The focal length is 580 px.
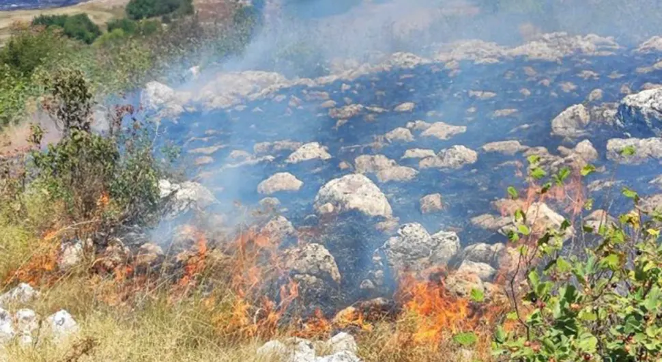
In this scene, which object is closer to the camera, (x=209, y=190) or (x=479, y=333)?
(x=479, y=333)

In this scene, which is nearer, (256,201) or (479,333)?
(479,333)

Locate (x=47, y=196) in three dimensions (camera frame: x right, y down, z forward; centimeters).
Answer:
(-285, 15, 584)

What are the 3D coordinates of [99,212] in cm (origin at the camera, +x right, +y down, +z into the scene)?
(-224, 30, 564)

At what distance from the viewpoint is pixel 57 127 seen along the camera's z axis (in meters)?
5.99

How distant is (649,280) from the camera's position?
204 centimetres

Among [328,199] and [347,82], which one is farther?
[347,82]

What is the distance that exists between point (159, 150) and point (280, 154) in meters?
2.23

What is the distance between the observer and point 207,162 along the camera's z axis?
10867mm

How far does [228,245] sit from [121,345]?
2.94 meters

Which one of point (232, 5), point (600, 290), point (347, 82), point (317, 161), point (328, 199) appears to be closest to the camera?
point (600, 290)

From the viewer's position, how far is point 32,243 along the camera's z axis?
4.95m

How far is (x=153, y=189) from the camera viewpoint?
667 cm

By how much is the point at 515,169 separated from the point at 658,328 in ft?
25.0

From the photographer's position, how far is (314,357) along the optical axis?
3697 mm

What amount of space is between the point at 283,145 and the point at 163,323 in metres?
7.77

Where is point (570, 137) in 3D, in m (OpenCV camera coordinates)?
(4.14, -0.75, 10.02)

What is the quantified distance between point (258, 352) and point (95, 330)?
97 cm

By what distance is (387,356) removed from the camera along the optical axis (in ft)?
12.5

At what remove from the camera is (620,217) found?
7.36ft

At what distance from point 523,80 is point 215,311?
11743 mm

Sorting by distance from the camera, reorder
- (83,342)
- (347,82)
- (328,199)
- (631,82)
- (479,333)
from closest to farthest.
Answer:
(83,342), (479,333), (328,199), (631,82), (347,82)

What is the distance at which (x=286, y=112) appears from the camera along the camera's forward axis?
1360cm
